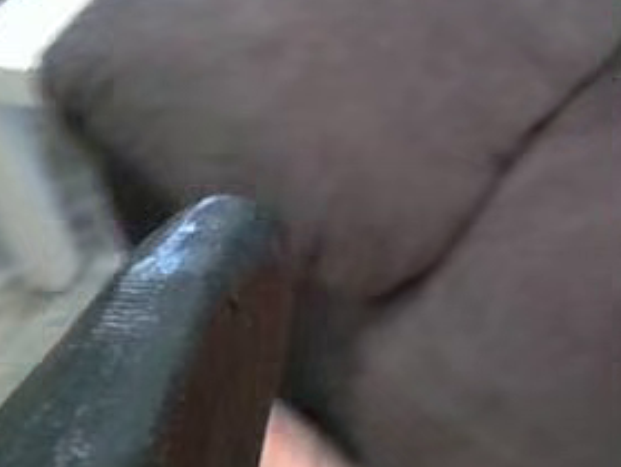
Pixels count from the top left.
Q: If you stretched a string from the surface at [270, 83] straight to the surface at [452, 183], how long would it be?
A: About 127 millimeters.
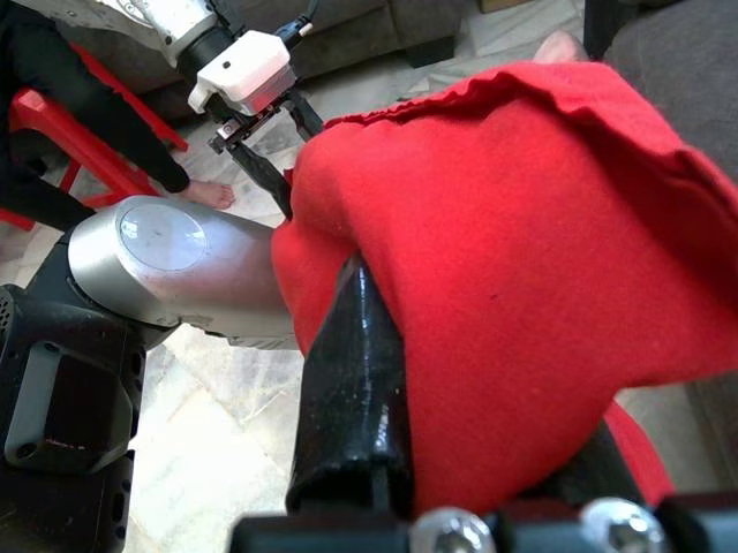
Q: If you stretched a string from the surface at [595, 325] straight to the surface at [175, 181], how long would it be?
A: About 1075 millimeters.
